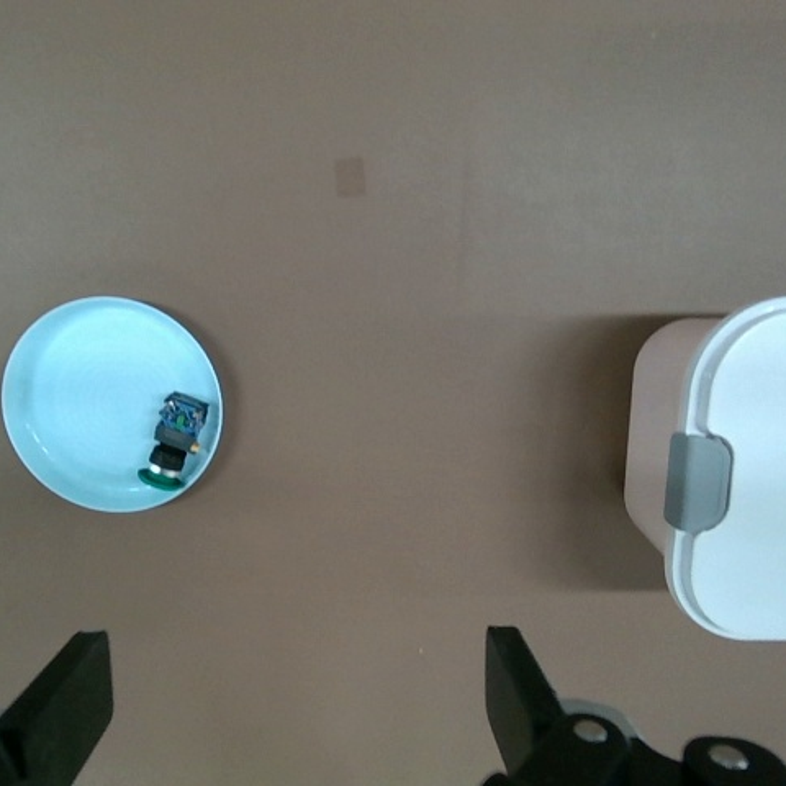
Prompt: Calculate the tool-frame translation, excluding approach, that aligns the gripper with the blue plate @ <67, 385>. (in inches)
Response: left 8.9, up 1.6

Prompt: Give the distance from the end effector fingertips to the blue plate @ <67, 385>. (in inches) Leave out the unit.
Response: 17.6

